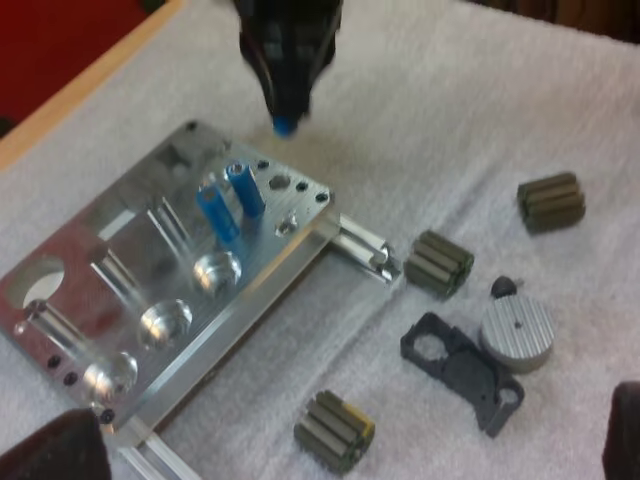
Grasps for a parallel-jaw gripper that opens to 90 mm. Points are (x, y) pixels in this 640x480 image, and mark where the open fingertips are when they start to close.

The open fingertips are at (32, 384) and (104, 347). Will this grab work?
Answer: No

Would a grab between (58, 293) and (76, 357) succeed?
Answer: Yes

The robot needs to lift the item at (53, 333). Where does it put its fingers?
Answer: [[39, 350], [79, 308]]

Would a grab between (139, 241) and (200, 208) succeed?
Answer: Yes

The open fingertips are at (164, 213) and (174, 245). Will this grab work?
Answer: Yes

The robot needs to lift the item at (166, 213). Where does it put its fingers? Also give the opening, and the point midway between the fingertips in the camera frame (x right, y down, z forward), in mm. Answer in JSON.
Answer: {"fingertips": [[153, 227], [193, 228]], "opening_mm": 33, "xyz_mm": [-122, -18, 468]}

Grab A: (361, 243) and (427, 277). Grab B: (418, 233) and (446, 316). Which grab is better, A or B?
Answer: B

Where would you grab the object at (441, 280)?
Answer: [[402, 245], [482, 291]]

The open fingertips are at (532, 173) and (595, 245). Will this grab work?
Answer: Yes

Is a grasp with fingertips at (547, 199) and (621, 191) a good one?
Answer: No

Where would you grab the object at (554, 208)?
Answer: [[509, 216], [589, 202]]

